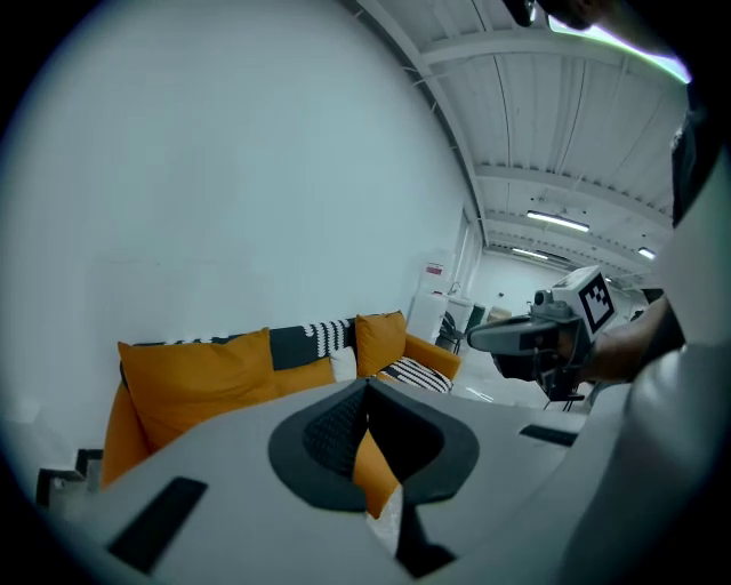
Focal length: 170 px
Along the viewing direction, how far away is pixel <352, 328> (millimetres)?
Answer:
1057
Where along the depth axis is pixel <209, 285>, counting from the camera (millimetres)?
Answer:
501
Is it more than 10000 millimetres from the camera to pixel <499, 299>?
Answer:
No.
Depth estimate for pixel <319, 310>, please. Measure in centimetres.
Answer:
91.4
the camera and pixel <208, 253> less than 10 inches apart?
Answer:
No.
